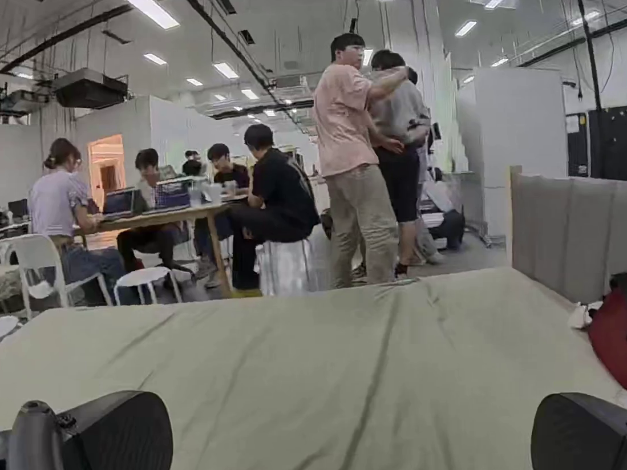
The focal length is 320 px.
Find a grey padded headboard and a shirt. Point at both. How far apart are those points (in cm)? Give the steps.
Grey padded headboard: pixel (595, 223), depth ≈ 68.0 cm
Shirt: pixel (340, 93), depth ≈ 174.1 cm
Offset in the image plane ≈ 104.3 cm
Depth offset = 174.1 − 68.0 = 106.1 cm
Distance = √(offset in the image plane² + depth offset²) = √(104.3² + 106.1²) = 148.8 cm
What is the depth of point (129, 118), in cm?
553.0
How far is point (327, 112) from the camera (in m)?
1.80
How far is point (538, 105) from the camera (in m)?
2.76
